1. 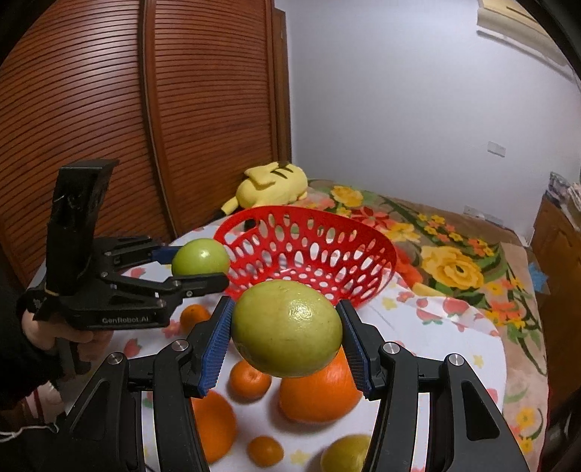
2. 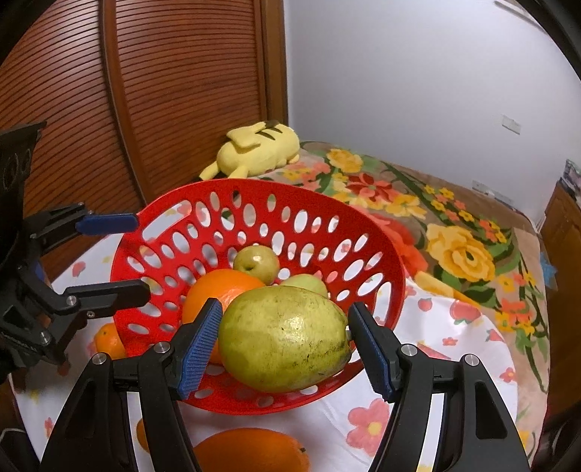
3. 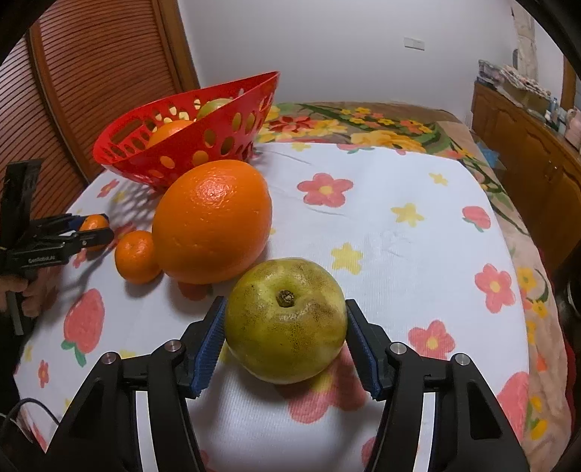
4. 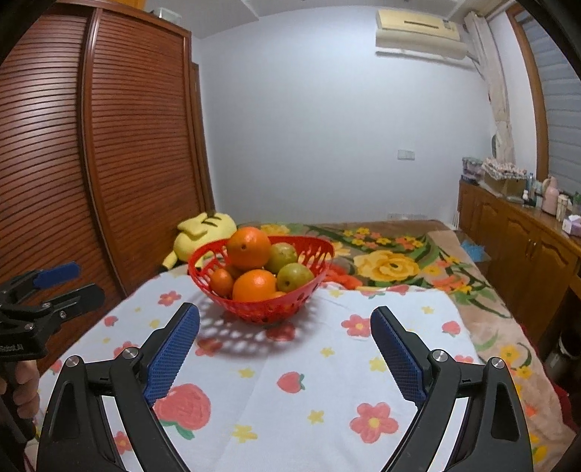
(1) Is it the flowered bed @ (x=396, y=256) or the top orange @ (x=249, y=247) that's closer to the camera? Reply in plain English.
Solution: Of the flowered bed @ (x=396, y=256) and the top orange @ (x=249, y=247), the lower depth value goes to the top orange.
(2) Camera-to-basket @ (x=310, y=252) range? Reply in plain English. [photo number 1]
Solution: The camera depth at the basket @ (x=310, y=252) is 40.0 cm.
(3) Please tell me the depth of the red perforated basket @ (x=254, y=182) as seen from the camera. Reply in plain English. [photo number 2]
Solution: Along the camera's viewing axis, the red perforated basket @ (x=254, y=182) is 26.2 cm out.
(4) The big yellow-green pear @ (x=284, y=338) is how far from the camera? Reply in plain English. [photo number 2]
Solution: The big yellow-green pear @ (x=284, y=338) sits 8.7 cm from the camera.
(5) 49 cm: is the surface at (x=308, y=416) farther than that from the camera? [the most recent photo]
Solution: no
